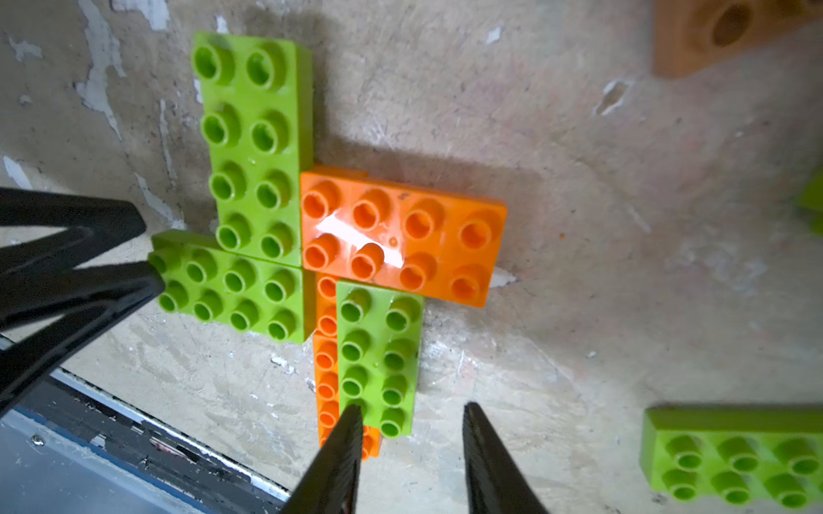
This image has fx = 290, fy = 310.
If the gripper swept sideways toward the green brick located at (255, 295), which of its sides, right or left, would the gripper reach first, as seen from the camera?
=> right
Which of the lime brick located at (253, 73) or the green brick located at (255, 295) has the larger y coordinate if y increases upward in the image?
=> the lime brick
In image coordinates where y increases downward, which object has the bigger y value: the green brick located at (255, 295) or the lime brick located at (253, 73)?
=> the green brick
